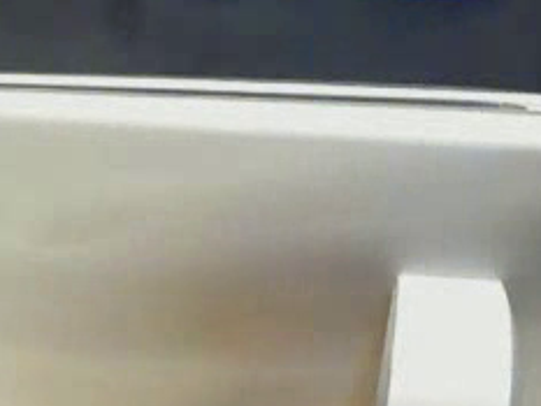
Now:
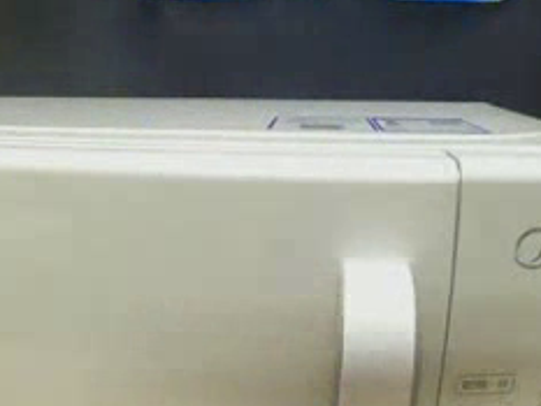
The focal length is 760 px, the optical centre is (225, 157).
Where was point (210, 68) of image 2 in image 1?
[190, 52]
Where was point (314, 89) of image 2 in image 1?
[298, 78]
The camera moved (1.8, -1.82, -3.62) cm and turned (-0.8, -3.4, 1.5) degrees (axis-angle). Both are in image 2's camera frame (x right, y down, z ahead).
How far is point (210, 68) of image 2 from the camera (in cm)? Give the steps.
In image 1: (190, 52)
Lens distortion: too large to triangulate
Depth by eye ~ 65.7 cm
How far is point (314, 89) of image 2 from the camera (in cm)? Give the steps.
In image 1: (298, 78)
Lens distortion: too large to triangulate
Depth by eye ~ 64.8 cm
